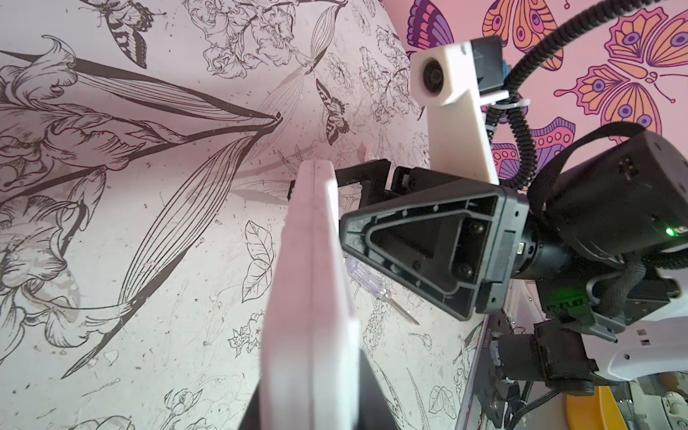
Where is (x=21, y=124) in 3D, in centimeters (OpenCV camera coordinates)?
(-20.2, -5.3, 18.0)

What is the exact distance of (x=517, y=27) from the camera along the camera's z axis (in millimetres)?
632

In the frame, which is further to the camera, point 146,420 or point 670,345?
point 670,345

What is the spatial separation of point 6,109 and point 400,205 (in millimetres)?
241

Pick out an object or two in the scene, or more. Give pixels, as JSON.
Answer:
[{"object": "remote", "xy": [312, 300]}]

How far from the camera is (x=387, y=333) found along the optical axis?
1.311 feet

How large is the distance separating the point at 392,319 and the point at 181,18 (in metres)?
0.39

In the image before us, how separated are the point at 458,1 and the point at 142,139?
687mm

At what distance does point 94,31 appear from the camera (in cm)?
22.3

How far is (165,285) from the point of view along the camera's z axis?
0.23 metres

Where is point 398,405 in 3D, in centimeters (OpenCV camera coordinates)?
(5.8, 19.4, 38.2)

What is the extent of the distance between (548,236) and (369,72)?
0.41 meters

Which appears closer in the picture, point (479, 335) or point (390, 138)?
point (390, 138)

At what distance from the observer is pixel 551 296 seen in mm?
263

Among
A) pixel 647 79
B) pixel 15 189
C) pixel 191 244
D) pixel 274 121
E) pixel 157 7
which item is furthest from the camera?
pixel 647 79

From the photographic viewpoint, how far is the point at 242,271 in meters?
0.27

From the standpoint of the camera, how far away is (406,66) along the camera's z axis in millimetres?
674

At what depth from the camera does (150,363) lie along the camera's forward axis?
20.8 centimetres
